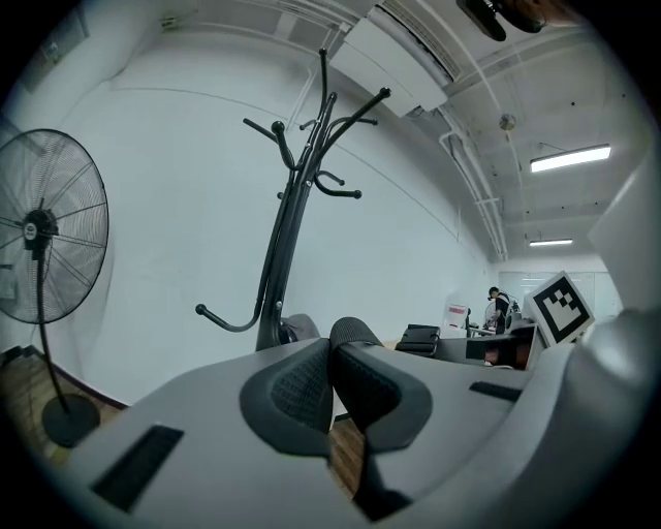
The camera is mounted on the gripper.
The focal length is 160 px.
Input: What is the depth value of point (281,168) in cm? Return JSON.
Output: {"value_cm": 85.3}
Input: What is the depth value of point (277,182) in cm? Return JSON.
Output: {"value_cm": 84.1}
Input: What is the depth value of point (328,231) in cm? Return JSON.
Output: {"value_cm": 100.6}
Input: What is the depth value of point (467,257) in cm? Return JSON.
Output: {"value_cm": 238.3}
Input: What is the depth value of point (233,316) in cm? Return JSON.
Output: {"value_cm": 70.9}
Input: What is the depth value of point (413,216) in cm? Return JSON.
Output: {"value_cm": 150.4}
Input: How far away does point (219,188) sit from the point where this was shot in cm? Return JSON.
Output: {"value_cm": 68.6}
